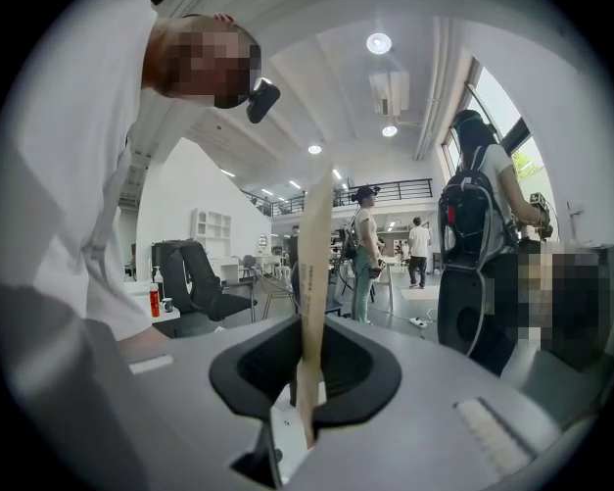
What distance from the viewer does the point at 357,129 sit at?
4.75m

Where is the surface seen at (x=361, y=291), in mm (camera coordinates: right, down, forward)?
(538, 456, 1365)

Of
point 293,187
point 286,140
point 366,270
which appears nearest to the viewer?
point 366,270

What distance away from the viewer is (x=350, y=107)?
3769mm

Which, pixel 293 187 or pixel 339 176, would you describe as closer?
pixel 339 176

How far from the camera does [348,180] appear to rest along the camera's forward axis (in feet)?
19.76

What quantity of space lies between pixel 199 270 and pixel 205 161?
3.54m

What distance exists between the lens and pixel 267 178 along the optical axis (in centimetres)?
739.7

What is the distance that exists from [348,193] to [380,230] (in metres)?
2.87

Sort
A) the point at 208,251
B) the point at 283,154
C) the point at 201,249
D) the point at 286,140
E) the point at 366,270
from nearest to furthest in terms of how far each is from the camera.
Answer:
the point at 201,249 < the point at 366,270 < the point at 208,251 < the point at 286,140 < the point at 283,154

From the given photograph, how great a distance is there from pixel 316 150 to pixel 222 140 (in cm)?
403.7

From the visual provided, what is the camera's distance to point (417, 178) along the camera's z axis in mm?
4612

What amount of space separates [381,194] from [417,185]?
1.50m

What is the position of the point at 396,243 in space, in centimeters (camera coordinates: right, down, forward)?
(464.6, -9.1, 697.3)

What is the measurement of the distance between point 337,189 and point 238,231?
15.169 ft

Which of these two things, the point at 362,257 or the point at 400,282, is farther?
the point at 400,282

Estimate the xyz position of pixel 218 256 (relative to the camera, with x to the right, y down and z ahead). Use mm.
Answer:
(-2243, 279, 3452)

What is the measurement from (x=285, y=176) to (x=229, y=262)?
5459mm

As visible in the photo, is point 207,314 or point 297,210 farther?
point 297,210

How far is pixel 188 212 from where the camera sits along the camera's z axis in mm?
2726

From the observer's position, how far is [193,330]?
1.34 meters

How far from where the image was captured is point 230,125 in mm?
4342

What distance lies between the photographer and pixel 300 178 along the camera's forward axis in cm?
705.9
